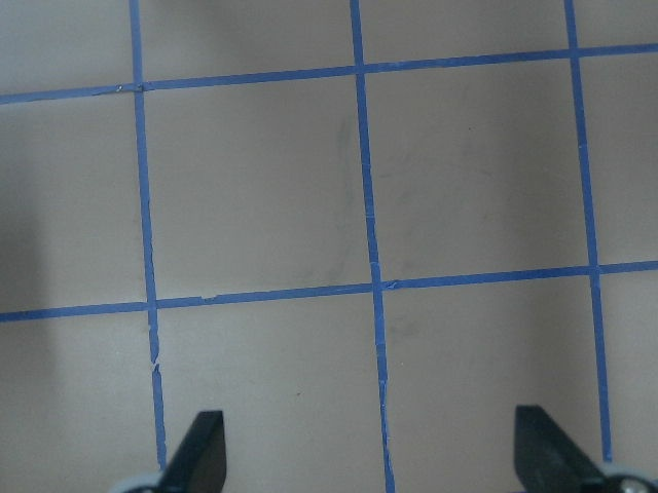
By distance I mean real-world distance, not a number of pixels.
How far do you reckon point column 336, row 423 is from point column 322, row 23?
I get 43.6 cm.
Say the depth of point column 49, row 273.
Roughly 51.7 cm.
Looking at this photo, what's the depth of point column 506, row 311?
About 51.7 cm from the camera.
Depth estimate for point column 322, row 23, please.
Close to 52.1 cm.
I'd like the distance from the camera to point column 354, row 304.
Approximately 51.7 cm.
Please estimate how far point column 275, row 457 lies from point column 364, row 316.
approx 18.0 cm
